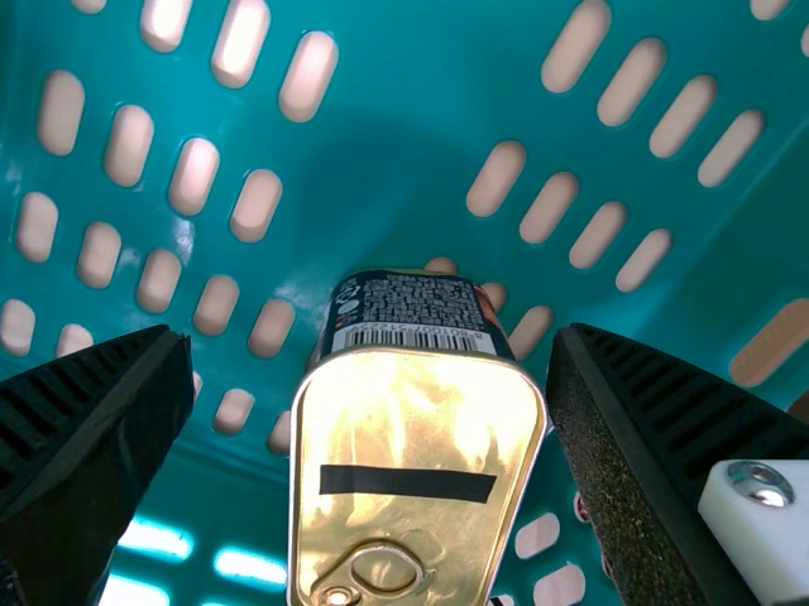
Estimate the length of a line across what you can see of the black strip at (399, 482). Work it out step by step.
Real size ≈ 4.1 cm
Opposite edges: (320, 478), (492, 488)
Size in pixels = √((492 − 320)² + (488 − 478)²) = 172 px
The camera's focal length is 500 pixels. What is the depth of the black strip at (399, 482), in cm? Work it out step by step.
Distance from the camera = focal length × real size / size in pixels = 500 × 4.1 / 172 = 11.9 cm
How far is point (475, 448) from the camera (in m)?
0.113
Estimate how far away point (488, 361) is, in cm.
10.3
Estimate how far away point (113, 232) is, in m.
0.140
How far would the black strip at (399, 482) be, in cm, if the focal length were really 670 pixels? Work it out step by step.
Distance from the camera = focal length × real size / size in pixels = 670 × 4.1 / 172 = 16.0 cm
